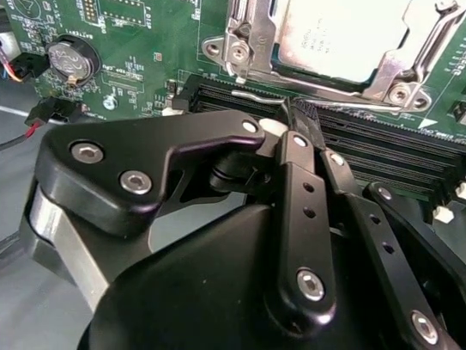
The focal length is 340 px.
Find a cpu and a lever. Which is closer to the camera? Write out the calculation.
Cpu: at (350, 15), depth ≈ 12.1 cm
Lever: at (252, 95), depth ≈ 15.6 cm
Comparison: 12.1 < 15.6
Closer to the camera: cpu
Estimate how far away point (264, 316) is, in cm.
6.2
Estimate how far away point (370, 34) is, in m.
0.125
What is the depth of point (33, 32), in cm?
15.7
